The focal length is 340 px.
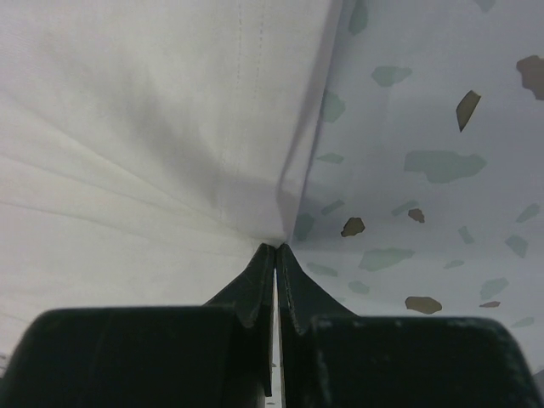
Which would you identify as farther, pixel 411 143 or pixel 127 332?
pixel 411 143

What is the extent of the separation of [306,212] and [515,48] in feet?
0.279

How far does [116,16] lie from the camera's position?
99 mm

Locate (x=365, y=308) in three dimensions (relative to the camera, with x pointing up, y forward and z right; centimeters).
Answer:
(-5.3, 17.8, 4.7)

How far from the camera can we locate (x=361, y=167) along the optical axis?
0.121 meters

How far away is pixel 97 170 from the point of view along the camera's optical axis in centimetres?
14.0

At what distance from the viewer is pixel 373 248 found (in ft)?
0.484

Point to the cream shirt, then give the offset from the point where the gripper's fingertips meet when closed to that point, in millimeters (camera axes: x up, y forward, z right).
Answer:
(154, 137), offset (45, -26, -45)

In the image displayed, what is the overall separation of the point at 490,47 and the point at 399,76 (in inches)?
0.94

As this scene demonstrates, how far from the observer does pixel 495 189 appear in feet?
0.387

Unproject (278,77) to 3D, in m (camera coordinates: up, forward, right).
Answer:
(0.041, 0.104, 0.000)

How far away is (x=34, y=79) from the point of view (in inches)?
4.54

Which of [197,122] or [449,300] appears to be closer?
[197,122]

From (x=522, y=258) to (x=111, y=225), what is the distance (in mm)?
185

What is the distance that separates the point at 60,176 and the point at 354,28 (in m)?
0.133

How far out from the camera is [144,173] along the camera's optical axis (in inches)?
5.33

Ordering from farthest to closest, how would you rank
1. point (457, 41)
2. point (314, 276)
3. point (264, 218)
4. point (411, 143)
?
point (314, 276)
point (264, 218)
point (411, 143)
point (457, 41)

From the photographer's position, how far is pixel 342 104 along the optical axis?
0.348 feet
